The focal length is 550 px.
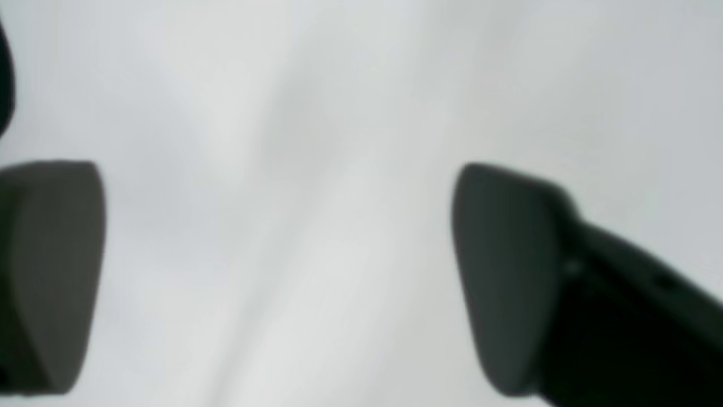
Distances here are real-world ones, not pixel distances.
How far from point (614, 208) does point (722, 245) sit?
0.056 metres

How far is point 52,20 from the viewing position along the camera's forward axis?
0.285 meters

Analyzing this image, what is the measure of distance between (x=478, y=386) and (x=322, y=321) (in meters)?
0.079

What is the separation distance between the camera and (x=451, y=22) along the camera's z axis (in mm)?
318

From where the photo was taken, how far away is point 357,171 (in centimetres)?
28.6

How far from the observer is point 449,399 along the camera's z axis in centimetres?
26.4

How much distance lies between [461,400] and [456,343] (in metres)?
0.026

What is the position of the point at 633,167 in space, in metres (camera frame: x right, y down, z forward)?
(0.137, -0.018, 0.309)

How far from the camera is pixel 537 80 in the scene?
12.42 inches

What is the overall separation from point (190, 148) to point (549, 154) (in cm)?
18.6

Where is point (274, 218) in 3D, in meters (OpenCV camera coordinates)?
(-0.044, 0.008, 0.274)

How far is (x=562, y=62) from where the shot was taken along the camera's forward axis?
0.321 metres

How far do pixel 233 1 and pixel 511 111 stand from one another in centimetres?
16.2

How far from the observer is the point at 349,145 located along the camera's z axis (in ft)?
0.951

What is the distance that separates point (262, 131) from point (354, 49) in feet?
0.224

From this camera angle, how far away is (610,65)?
325mm

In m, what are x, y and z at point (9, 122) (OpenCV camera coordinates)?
(-0.185, -0.043, 0.267)

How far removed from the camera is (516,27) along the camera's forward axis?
0.323 metres
